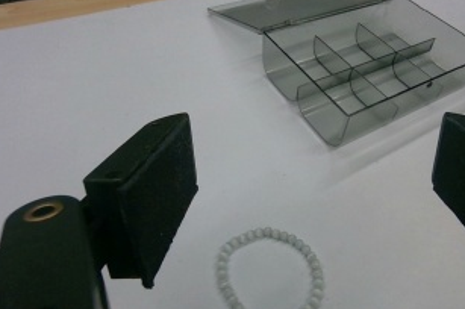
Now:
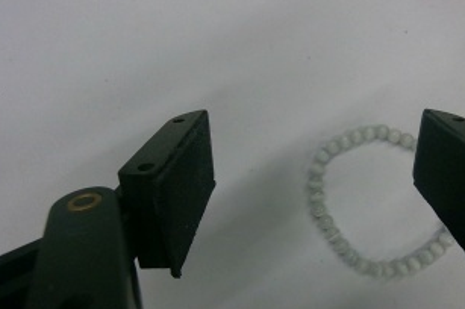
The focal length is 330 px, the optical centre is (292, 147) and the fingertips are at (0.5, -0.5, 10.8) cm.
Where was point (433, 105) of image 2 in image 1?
[302, 214]
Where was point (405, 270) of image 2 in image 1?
out of view
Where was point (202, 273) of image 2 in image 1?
out of view
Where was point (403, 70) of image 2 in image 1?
[282, 194]
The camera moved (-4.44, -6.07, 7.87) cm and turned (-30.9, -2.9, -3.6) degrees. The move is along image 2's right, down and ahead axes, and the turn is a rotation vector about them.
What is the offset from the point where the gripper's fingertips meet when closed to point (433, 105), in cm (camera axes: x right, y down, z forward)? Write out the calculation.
Same point in image 1: (302, 214)
Lens distortion: small
With the camera's turn undone = (302, 214) rotated by (30.9, 2.9, 3.6) degrees = (321, 32)
Shift in x = 321 - 433 = -112 px
Pixels from centre = 321 - 292 = 29 px
Depth = (focal length × move right - pixels from centre × move ahead) / shift = (330 × (-4.44) - 29 × 7.87) / (-112) = (-1465.2 - 228.23) / (-112) = -1693.43 / (-112) = 15.1 cm
Right of the camera = (x - centre x) × depth / focal length = (433 - 292) × 15.1 / 330 = 6.5 cm
Down from the camera = (y - centre y) × depth / focal length = (105 - 147) × 15.1 / 330 = -1.9 cm
From the fingertips = (right, down, depth) - fingertips = (6.5, -1.9, 15.1) - (0.5, -0.5, 10.8) = (6.0, -1.4, 4.3) cm
Between the fingers? no
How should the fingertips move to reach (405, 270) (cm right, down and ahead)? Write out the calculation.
Same point in image 1: out of view, so can't triangulate
Depth ≈ 14.0 cm
Right of the camera = (x - centre x) × depth / focal length = (405 - 292) × 14.0 / 330 = 4.8 cm
Down from the camera = (y - centre y) × depth / focal length = (270 - 147) × 14.0 / 330 = 5.2 cm
From the fingertips = (right, down, depth) - fingertips = (4.8, 5.2, 14.0) - (0.5, -0.5, 10.8) = (4.3, 5.7, 3.2) cm
Between the fingers? no
